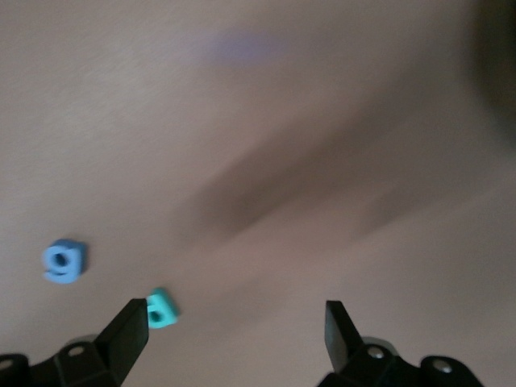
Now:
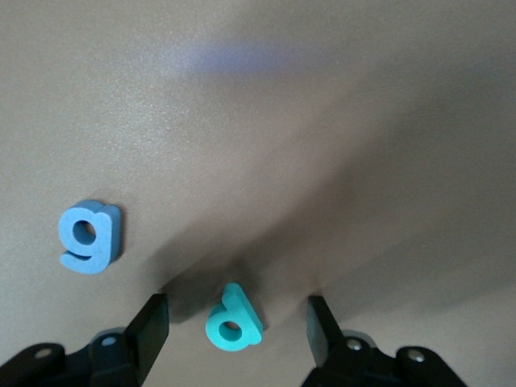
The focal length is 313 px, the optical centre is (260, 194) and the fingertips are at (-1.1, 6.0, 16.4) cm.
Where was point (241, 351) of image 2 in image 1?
[163, 328]
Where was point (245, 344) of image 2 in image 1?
[166, 324]
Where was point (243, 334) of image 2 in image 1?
[165, 318]
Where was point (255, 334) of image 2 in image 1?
[173, 317]
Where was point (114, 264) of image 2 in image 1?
[82, 276]
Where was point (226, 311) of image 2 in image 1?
[154, 305]
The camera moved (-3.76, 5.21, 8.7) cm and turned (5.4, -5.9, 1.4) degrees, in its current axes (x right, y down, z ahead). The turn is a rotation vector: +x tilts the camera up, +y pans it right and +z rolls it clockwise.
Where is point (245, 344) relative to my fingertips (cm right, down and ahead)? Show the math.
In image 1: (166, 324)
Lens distortion: small
With the camera's turn undone = (166, 324) rotated by (-5.4, 5.9, -1.4) degrees = (200, 358)
Shift in x = 200 - 245 = -45 px
Pixels from centre = 200 - 260 = -60 px
Depth = (focal length * move right - pixels from centre * move ahead) / shift = (313 * (-3.76) - (-60) * 8.7) / (-45) = (-1176.88 - (-522)) / (-45) = -654.88 / (-45) = 14.6 cm
Right of the camera = (x - centre x) * depth / focal length = (245 - 260) * 14.6 / 313 = -0.7 cm
Down from the camera = (y - centre y) * depth / focal length = (344 - 194) * 14.6 / 313 = 7.0 cm
From the fingertips = (right, down, depth) - fingertips = (-0.7, 7.0, 14.6) - (-1.1, 6.0, 16.4) = (0.4, 1.0, -1.8) cm
Would the fingertips close on that exact spot? yes
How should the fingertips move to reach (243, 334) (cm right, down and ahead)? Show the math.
In image 1: (165, 318)
Lens distortion: small
With the camera's turn undone = (165, 318) rotated by (-5.4, 5.9, -1.4) degrees = (199, 352)
Shift in x = 199 - 243 = -44 px
Pixels from centre = 199 - 260 = -61 px
Depth = (focal length * move right - pixels from centre * move ahead) / shift = (313 * (-3.76) - (-61) * 8.7) / (-44) = (-1176.88 - (-530.7)) / (-44) = -646.18 / (-44) = 14.7 cm
Right of the camera = (x - centre x) * depth / focal length = (243 - 260) * 14.7 / 313 = -0.8 cm
Down from the camera = (y - centre y) * depth / focal length = (334 - 194) * 14.7 / 313 = 6.6 cm
From the fingertips = (right, down, depth) - fingertips = (-0.8, 6.6, 14.7) - (-1.1, 6.0, 16.4) = (0.3, 0.6, -1.7) cm
Would the fingertips close on that exact spot? yes
